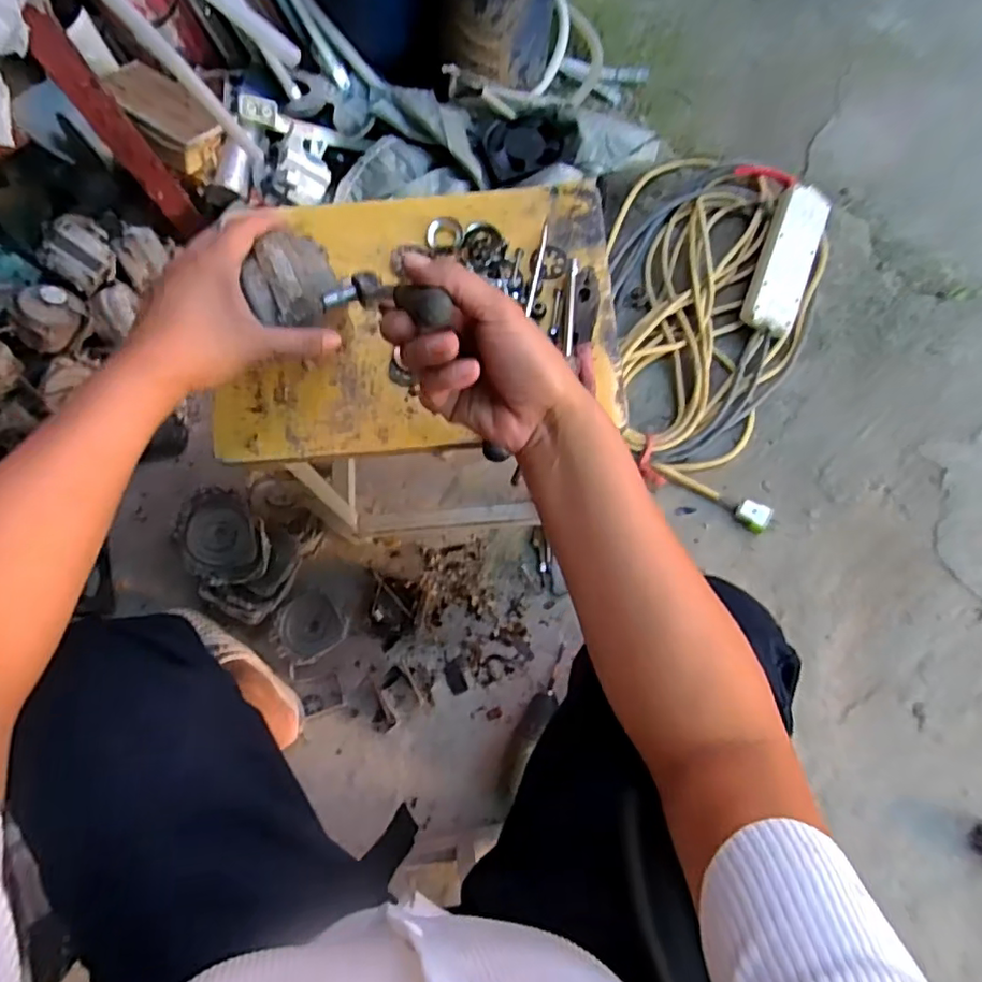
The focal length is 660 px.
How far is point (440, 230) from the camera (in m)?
0.569
